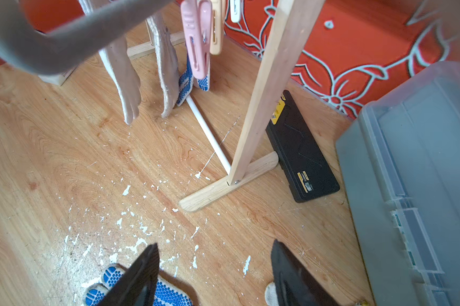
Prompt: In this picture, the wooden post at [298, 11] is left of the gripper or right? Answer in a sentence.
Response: In this image, the wooden post at [298, 11] sits on the gripper's right.

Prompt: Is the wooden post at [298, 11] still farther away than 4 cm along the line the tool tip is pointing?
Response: Yes.

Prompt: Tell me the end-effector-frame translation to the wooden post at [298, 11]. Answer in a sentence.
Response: In the end effector's own frame, reaching the wooden post at [298, 11] takes a move of 5.0 cm to the right, 11.1 cm up and 7.2 cm forward.

